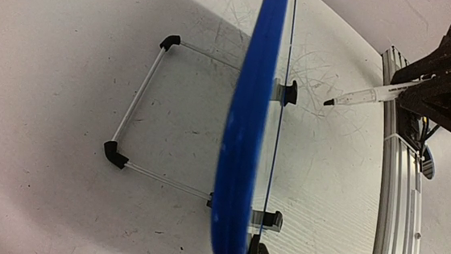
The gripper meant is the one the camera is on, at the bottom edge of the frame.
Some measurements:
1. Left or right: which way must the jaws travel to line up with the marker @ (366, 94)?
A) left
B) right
B
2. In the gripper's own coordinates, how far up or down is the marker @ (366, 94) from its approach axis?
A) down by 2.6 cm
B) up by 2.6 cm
B
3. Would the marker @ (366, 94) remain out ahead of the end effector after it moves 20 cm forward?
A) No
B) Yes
A
